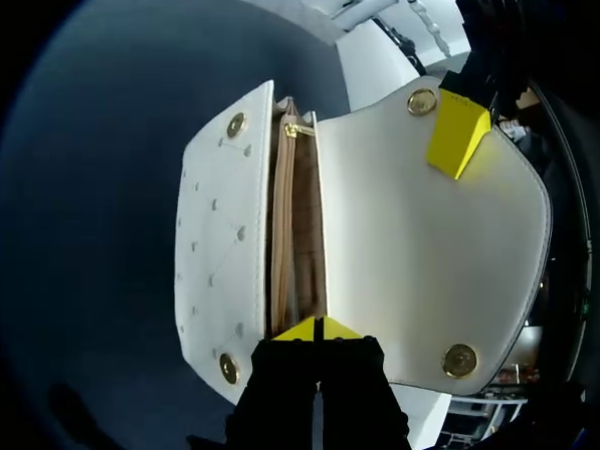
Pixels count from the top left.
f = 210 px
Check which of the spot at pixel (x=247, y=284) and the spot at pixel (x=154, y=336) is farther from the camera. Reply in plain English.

It would be the spot at pixel (x=154, y=336).

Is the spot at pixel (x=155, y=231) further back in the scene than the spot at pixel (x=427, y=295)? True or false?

True.

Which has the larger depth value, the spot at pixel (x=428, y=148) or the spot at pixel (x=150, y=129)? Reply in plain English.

My answer is the spot at pixel (x=150, y=129).

